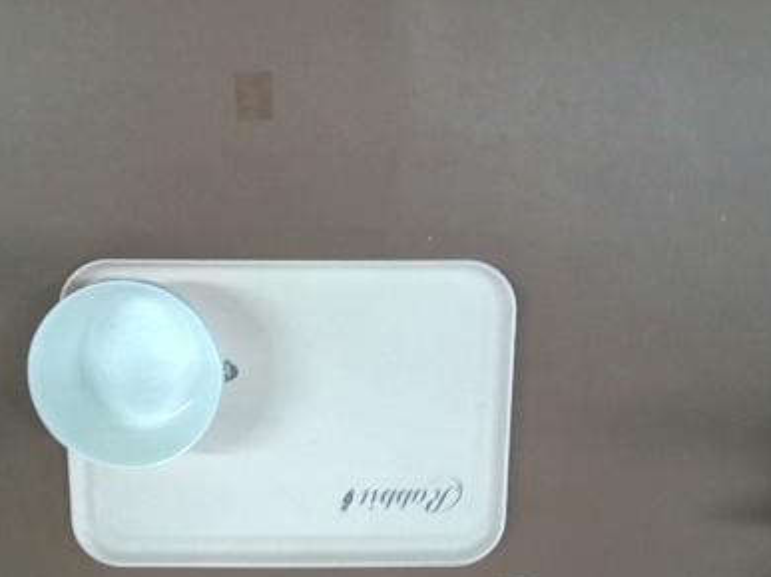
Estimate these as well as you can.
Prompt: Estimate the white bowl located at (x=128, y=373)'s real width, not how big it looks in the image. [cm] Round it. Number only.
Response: 12

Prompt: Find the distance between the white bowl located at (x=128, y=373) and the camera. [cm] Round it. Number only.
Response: 51

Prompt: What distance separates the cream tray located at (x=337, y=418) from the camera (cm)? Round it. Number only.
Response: 54

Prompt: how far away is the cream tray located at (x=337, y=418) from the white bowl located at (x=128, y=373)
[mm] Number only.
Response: 145

